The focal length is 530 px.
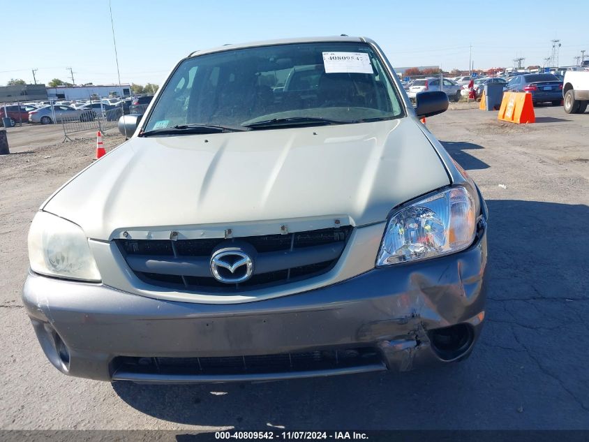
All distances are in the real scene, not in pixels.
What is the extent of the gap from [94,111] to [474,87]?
69.3 feet

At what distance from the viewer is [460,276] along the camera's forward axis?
6.75 ft

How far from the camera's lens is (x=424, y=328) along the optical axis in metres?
2.02

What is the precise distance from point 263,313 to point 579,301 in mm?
2461

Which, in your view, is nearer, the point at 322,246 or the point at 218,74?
the point at 322,246

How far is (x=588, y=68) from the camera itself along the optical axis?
61.2ft

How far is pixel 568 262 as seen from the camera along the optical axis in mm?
4057

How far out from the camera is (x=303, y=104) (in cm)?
333

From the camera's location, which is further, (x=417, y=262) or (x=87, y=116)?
(x=87, y=116)

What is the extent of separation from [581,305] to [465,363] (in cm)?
111

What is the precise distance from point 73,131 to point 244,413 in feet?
79.0

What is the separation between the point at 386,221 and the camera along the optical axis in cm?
204

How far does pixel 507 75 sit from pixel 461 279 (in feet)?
185

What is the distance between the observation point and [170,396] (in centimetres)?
268

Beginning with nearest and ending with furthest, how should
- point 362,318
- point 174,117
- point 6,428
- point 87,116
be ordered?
1. point 362,318
2. point 6,428
3. point 174,117
4. point 87,116

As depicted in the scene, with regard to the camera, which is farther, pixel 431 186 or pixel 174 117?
pixel 174 117

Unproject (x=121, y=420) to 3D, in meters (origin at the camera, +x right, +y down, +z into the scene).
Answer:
(-0.83, 0.95, 2.52)

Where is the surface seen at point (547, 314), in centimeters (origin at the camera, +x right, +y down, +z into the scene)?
(158, 58, 327)

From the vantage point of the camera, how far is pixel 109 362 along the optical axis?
211 centimetres

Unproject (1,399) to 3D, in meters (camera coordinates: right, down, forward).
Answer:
(-1.52, 0.93, 2.73)

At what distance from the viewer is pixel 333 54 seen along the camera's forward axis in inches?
142

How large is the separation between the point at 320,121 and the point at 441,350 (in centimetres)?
155

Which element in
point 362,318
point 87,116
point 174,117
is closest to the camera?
point 362,318
